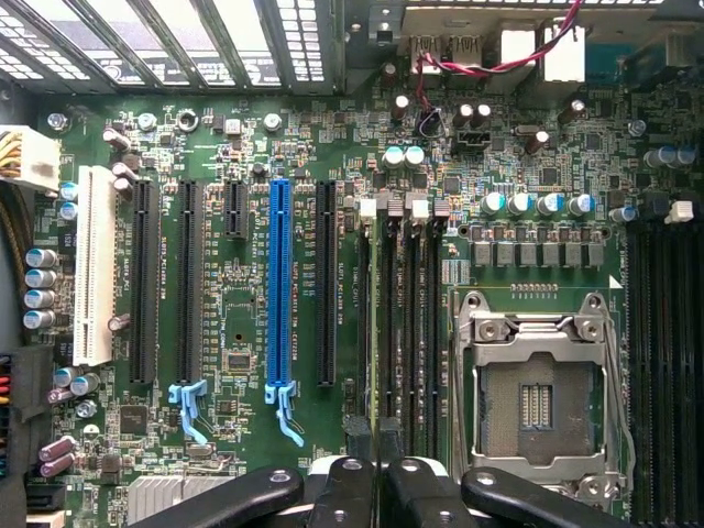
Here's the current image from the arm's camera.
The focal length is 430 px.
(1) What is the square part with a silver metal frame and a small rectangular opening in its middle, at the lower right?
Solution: An empty CPU socket
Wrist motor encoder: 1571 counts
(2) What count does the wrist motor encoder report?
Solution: 1571 counts
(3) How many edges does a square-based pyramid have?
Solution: Eight edges
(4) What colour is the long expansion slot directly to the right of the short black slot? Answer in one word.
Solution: Blue
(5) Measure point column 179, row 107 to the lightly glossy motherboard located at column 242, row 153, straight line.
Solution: 3.7 cm
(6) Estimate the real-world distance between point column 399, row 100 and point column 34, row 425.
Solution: 21.1 cm
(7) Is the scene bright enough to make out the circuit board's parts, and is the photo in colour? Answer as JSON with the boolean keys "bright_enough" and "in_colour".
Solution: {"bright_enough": true, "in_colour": true}
